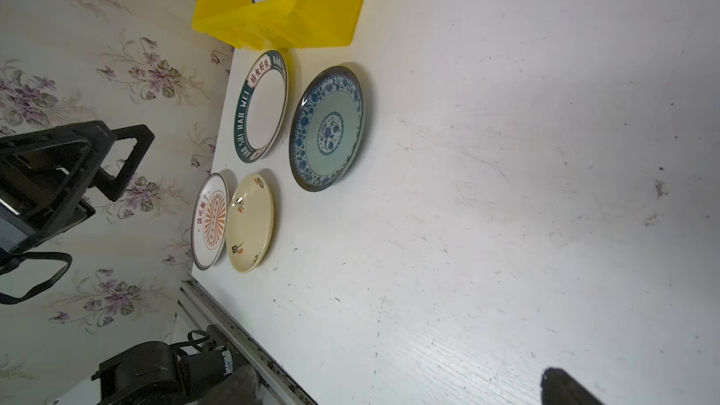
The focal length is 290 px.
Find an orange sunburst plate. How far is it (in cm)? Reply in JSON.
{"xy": [209, 221], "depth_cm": 60.9}
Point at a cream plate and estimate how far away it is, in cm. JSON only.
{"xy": [250, 222], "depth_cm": 49.9}
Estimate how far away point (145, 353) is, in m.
0.394
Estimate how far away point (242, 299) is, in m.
0.490
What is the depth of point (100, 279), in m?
0.592
